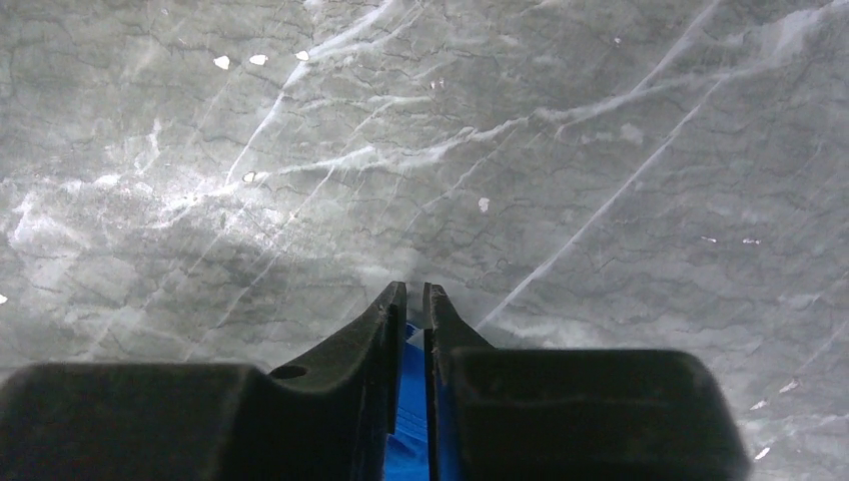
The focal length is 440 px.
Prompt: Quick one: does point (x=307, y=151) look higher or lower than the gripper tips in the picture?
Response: Higher

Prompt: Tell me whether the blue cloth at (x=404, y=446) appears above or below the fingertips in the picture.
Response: Below

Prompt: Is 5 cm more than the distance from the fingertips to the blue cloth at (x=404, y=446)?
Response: Nope

